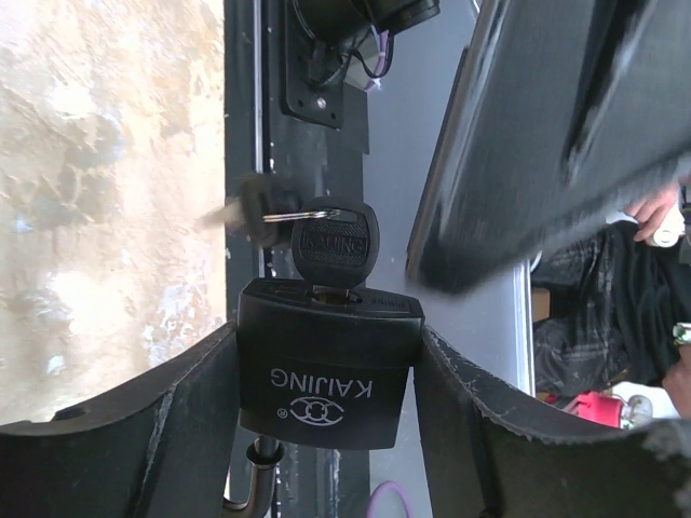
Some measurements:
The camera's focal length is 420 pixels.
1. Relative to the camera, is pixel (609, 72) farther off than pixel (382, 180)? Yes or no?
no
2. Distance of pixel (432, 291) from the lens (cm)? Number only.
8.7
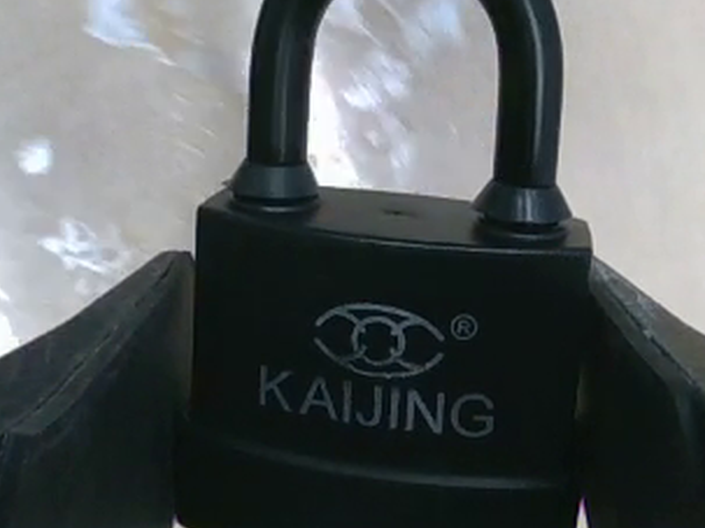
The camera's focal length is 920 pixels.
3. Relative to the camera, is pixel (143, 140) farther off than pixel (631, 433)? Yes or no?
yes
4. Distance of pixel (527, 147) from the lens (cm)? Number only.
11.8
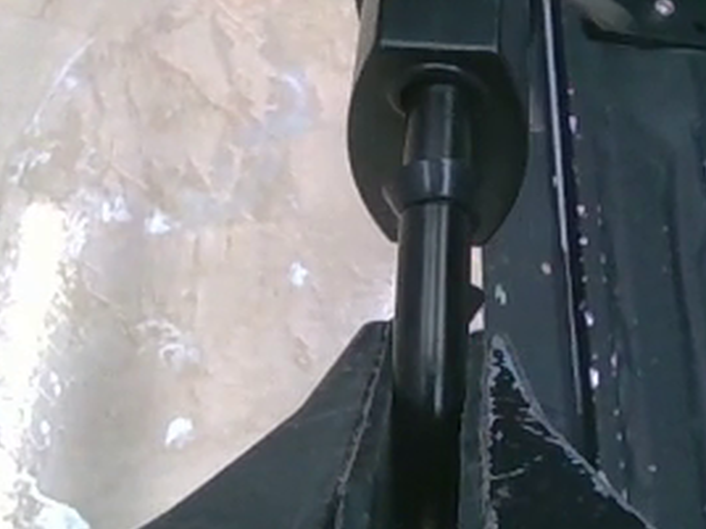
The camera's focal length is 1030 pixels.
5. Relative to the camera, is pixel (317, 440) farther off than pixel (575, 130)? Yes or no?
no
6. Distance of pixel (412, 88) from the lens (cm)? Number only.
13.0
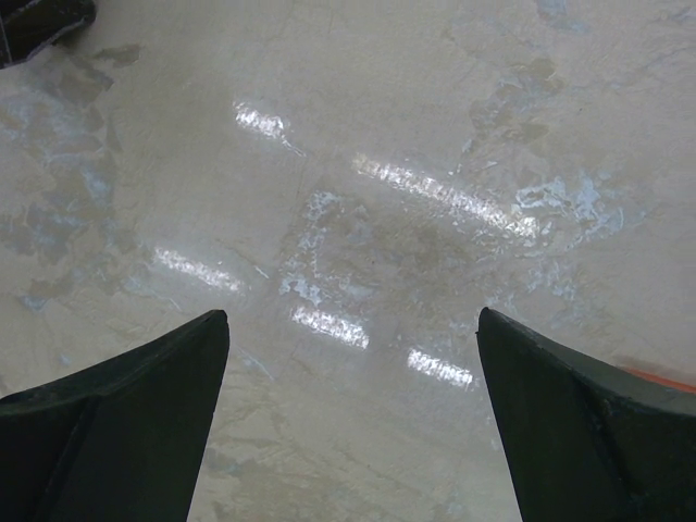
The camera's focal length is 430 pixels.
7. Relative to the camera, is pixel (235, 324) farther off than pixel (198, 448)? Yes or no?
yes
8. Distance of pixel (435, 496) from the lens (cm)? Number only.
29.9
